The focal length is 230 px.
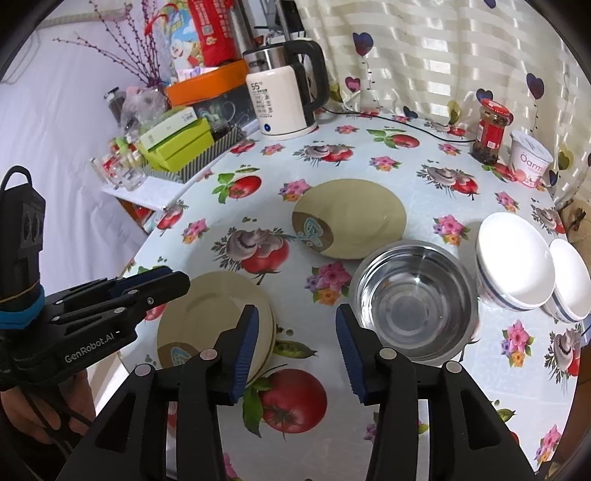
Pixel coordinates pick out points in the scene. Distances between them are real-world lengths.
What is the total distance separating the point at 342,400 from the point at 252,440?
0.098 m

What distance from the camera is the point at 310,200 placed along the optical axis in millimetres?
317

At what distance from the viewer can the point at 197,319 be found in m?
0.250

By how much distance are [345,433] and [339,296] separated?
144 mm

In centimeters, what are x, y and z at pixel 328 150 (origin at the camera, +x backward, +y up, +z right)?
(-42.2, 20.2, 6.6)

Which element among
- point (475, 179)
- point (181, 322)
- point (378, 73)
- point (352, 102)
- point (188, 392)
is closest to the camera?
point (188, 392)

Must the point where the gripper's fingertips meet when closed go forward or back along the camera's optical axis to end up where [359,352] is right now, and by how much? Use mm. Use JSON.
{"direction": "back", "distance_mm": 49}

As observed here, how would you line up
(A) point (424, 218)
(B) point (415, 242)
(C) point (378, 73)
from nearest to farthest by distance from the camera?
(B) point (415, 242) < (A) point (424, 218) < (C) point (378, 73)

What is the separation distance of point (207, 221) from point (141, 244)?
0.973m

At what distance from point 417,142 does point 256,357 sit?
497 millimetres

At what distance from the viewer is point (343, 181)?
327 millimetres

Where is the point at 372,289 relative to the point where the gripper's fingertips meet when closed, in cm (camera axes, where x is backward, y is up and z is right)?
(-8.9, -0.2, 7.7)

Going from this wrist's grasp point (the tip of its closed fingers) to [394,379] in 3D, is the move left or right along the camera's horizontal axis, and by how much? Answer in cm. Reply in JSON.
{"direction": "right", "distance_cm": 3.2}

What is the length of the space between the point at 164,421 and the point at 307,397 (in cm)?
16.3

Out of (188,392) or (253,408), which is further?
(253,408)

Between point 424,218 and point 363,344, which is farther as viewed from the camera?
point 424,218

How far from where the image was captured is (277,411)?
0.586 ft

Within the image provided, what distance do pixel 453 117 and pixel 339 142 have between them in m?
0.325

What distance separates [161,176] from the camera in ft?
1.713

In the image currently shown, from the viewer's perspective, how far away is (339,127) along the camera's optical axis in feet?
1.608

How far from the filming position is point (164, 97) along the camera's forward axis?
22.30 inches

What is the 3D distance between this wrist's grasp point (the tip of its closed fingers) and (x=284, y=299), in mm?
124

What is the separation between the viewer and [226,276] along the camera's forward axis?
0.261 meters

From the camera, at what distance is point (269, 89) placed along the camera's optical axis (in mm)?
394

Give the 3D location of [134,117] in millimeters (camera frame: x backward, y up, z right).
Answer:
(-619, 538, -645)

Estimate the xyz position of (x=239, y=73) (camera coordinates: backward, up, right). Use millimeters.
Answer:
(-478, 499, -156)

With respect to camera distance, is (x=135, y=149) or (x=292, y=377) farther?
(x=135, y=149)
